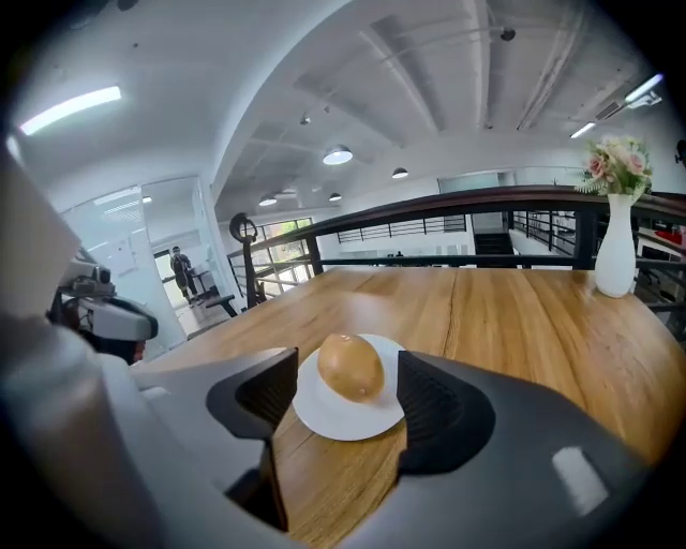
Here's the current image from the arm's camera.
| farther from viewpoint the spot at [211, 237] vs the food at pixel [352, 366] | The spot at [211, 237]. |
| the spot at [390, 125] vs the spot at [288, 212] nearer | The spot at [390, 125]. |
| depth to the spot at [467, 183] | 13.7 feet. |
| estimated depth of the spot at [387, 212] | 2.0 feet. |
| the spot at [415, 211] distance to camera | 1.8 feet. |
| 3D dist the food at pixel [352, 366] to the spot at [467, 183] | 21.2 feet. |
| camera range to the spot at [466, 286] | 1.1 feet. |
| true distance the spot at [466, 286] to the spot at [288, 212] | 20.1 feet. |
